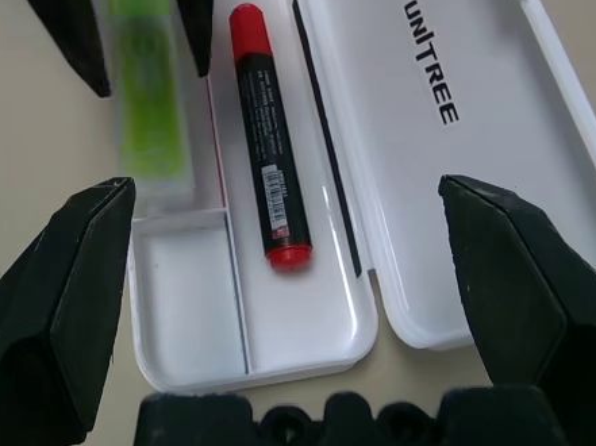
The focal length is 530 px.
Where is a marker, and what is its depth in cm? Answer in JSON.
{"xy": [272, 146], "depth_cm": 21.3}
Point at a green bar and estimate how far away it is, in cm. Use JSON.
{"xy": [150, 99], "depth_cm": 20.0}
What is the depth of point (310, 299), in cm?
20.0
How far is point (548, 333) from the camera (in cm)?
8.1
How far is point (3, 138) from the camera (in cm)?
21.8
